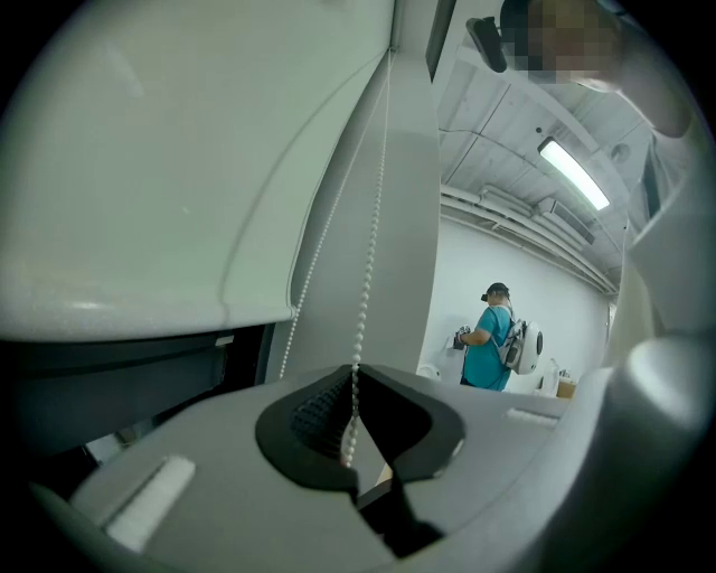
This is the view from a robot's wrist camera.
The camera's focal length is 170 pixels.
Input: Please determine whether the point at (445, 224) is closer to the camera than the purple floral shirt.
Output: No purple floral shirt in view.
Input: Give the pixel coordinates of the teal shirt.
Output: (489, 348)
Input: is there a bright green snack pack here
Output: No.
